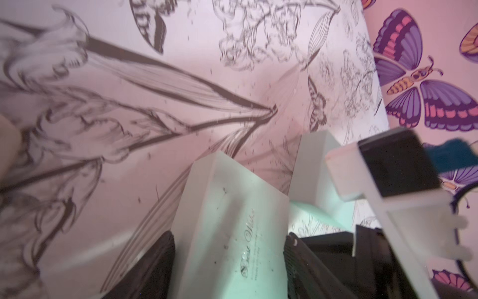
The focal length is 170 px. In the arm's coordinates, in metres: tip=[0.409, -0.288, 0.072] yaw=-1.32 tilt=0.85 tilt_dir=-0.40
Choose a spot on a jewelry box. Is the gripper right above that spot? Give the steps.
Jewelry box: at (233, 227)
Going straight down, the gripper lands at: (225, 238)
Error right in the image ≈ 0.007 m
Error up in the image ≈ 0.004 m
Image right, in the arm's axes = (cos(yaw), sin(yaw)) = (cos(-1.32), sin(-1.32)) = (0.248, -0.969)
Image up, in the arm's axes = (-sin(yaw), cos(yaw)) = (0.969, 0.248)
Move = error right * image right + error up * image up = 0.007 * (0.248, -0.969) + 0.004 * (0.969, 0.248) = (0.006, -0.006) m
Target = tip + move = (0.409, -0.288) + (0.006, -0.006) = (0.415, -0.294) m
Distance to move = sqrt(0.006^2 + (-0.006)^2) = 0.008 m
Lined up (within 0.02 m)? 0.008 < 0.02, so yes
